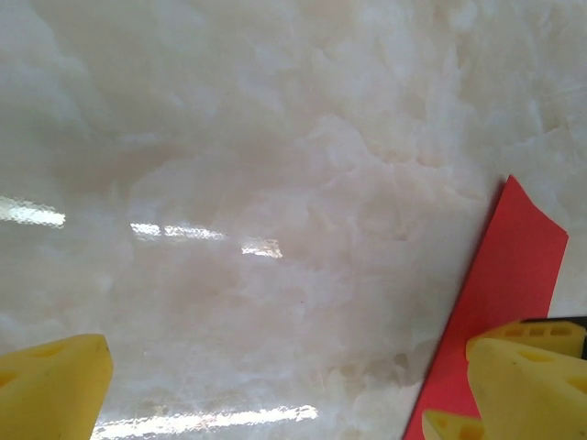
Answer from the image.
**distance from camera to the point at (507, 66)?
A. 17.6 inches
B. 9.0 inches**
B. 9.0 inches

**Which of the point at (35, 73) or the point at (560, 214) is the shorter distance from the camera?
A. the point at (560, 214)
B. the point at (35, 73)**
B. the point at (35, 73)

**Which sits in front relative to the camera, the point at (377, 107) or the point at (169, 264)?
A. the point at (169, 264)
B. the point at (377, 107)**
A. the point at (169, 264)

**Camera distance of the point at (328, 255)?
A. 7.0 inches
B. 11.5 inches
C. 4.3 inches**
A. 7.0 inches

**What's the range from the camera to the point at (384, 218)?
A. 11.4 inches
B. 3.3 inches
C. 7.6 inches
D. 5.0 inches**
C. 7.6 inches

